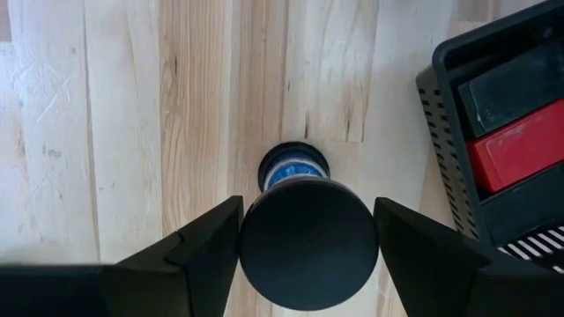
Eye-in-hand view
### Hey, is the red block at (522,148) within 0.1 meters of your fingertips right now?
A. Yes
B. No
B. No

